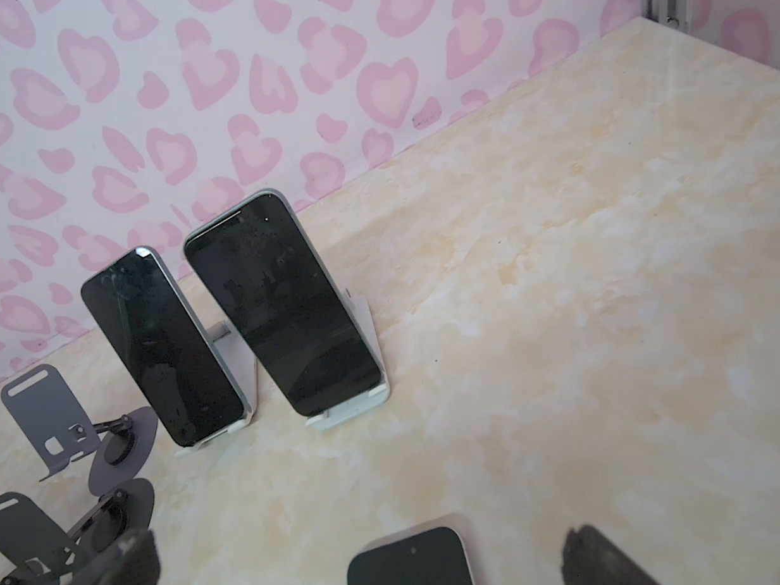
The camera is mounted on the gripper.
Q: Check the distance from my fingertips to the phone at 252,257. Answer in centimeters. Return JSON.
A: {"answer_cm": 19.6}
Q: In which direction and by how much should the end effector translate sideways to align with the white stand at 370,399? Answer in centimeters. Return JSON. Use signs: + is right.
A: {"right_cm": 0.9}
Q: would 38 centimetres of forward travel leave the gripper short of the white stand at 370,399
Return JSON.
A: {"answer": false}
